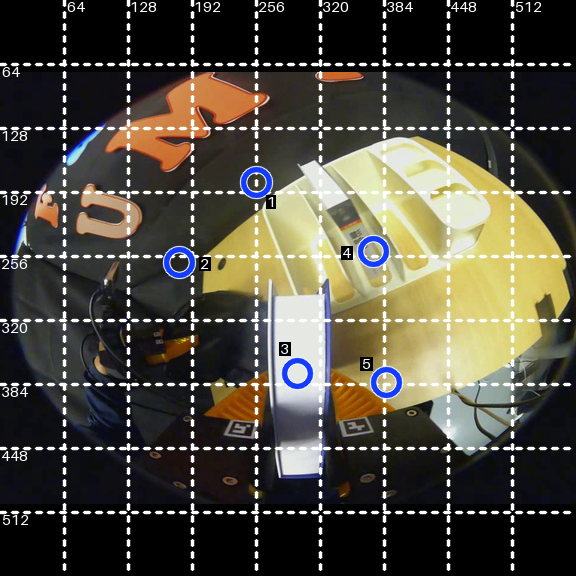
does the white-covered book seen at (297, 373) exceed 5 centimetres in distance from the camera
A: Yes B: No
A: Yes
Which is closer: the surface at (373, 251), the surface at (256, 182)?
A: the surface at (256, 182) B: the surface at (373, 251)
B: the surface at (373, 251)
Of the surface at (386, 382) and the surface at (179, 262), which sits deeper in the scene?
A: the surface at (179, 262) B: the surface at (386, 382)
A: the surface at (179, 262)
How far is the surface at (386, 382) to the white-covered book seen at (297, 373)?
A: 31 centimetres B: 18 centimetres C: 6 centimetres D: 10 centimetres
A: 31 centimetres
